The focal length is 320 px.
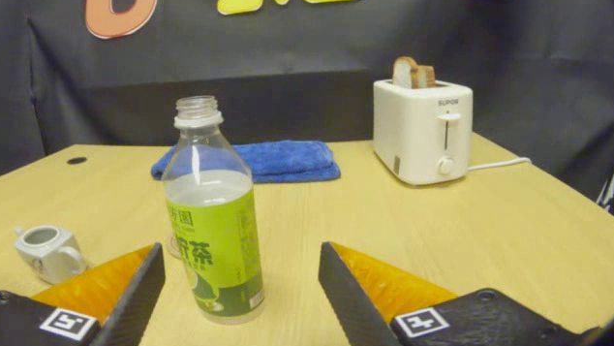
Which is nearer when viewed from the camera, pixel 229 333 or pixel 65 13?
pixel 229 333

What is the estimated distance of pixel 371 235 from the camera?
371 mm

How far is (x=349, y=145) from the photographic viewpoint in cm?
71.5

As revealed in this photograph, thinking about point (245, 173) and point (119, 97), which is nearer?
point (245, 173)

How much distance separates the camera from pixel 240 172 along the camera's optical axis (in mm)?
203

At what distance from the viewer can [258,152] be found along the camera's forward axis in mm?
615

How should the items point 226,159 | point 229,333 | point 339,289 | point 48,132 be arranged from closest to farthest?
1. point 339,289
2. point 226,159
3. point 229,333
4. point 48,132

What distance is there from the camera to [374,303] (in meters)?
0.10

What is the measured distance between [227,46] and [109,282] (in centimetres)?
70.4

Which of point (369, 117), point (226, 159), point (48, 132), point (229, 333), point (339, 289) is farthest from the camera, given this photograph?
point (48, 132)

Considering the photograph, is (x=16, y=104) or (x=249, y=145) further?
(x=16, y=104)

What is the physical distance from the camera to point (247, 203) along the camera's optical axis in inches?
8.04

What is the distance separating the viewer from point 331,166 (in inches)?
22.13

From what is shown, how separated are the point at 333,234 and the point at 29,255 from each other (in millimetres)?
350

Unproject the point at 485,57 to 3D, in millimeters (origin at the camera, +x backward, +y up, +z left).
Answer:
(-565, 255, -414)

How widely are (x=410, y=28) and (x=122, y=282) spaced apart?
0.68 m

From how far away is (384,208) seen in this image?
0.43 m

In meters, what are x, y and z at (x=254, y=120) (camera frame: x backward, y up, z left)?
(-0.736, 0.143, 0.127)

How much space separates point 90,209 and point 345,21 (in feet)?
2.16

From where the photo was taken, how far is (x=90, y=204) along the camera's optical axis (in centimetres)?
44.2

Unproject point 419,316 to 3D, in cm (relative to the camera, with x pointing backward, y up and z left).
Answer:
(-8.3, -5.2, -3.7)

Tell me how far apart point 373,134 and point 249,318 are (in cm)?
56.4

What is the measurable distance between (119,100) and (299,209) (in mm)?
699
